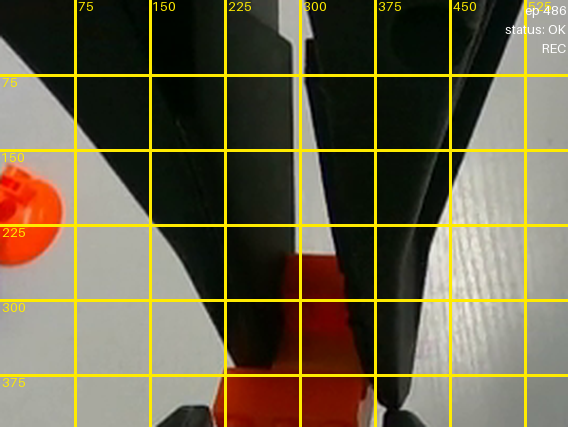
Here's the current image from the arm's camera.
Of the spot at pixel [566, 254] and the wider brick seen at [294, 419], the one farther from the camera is the spot at pixel [566, 254].
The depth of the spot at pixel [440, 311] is 33 cm.
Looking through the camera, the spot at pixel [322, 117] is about 10 cm away.
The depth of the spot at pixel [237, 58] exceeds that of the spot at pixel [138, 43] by 2 cm.
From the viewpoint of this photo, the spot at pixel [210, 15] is 11 cm away.
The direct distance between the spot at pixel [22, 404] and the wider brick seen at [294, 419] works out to 27 cm.
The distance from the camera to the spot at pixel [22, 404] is 37 cm.
